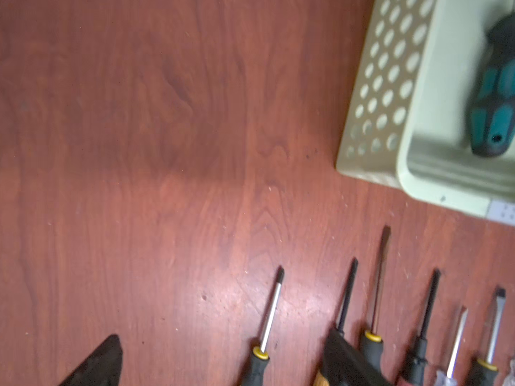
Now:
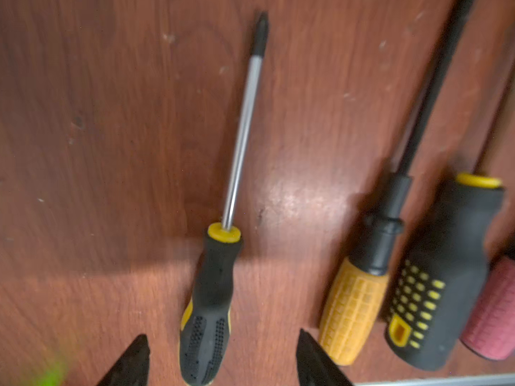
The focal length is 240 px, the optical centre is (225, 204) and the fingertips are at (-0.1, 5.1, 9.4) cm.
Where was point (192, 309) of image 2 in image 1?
out of view
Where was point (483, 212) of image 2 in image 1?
[375, 352]
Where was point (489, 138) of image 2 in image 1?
[373, 318]
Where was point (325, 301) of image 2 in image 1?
out of view
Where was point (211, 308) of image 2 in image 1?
out of view
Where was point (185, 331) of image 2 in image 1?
out of view
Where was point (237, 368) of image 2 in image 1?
out of view
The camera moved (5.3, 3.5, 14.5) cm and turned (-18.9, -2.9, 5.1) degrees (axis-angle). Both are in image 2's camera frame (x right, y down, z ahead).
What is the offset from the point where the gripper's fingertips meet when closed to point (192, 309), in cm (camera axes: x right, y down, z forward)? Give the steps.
Match in image 1: out of view, so can't triangulate
Estimated depth ~ 11.2 cm
Right of the camera ~ -1.5 cm
Down from the camera ~ 4.6 cm
From the fingertips = (right, down, depth) - fingertips = (-1.5, 4.6, 11.2) - (-0.1, 5.1, 9.4) = (-1.4, -0.5, 1.8) cm
Between the fingers? no
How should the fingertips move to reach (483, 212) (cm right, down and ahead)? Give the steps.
Match in image 1: (375, 352)
Lens distortion: small
Corrected for the turn = (375, 352) rotated by (18.9, 2.9, -5.1) degrees = (381, 249)
Shift in x = 381 - 483 = -102 px
Pixels from centre = 381 - 225 = 156 px
Depth = (focal length * move right - pixels from centre * move ahead) / shift = (240 * 5.3 - 156 * 14.5) / (-102) = (1272 - 2262) / (-102) = -990 / (-102) = 9.7 cm
Right of the camera = (x - centre x) * depth / focal length = (483 - 225) * 9.7 / 240 = 10.4 cm
Down from the camera = (y - centre y) * depth / focal length = (212 - 204) * 9.7 / 240 = 0.3 cm
From the fingertips = (right, down, depth) - fingertips = (10.4, 0.3, 9.7) - (-0.1, 5.1, 9.4) = (10.5, -4.8, 0.3) cm
Between the fingers? no
